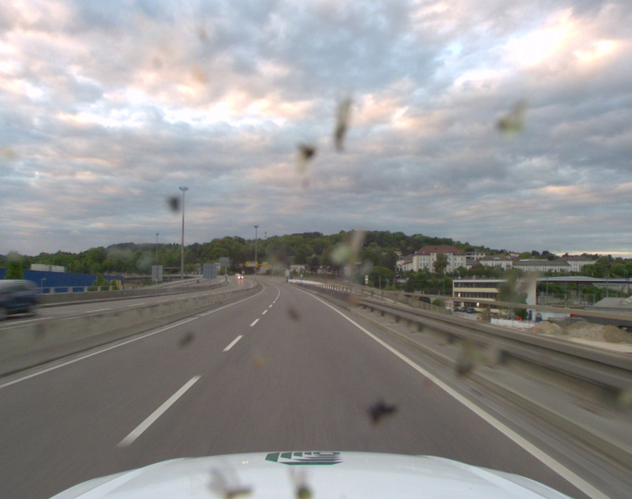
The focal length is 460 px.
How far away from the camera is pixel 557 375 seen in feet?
18.9

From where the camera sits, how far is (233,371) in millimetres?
7753

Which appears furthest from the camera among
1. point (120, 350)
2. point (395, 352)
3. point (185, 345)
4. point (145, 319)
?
point (145, 319)

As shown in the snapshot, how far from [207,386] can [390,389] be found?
8.70 ft

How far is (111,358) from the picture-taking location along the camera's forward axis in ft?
30.2

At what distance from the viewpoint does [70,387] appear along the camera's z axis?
6639mm

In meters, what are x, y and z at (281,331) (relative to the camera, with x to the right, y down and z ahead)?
(-1.08, 2.55, 14.17)

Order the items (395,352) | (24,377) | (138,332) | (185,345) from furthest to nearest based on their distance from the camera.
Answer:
(138,332)
(185,345)
(395,352)
(24,377)

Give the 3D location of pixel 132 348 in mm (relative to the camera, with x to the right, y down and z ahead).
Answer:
(-4396, 2339, 10620)

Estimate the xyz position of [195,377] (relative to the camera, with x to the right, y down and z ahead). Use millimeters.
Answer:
(-1936, 2044, 7167)

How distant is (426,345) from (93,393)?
627 centimetres

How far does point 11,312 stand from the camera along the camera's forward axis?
1742 centimetres

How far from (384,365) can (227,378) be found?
9.20 ft

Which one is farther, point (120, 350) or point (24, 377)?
point (120, 350)

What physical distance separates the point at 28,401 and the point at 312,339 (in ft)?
23.5

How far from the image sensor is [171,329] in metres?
15.0

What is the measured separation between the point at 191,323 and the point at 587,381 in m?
14.4

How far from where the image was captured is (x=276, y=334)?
522 inches

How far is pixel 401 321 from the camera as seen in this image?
14399mm

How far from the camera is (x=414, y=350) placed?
9935mm

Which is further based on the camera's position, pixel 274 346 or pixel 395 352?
pixel 274 346

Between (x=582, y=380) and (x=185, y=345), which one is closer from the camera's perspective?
(x=582, y=380)

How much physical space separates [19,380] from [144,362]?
7.26ft
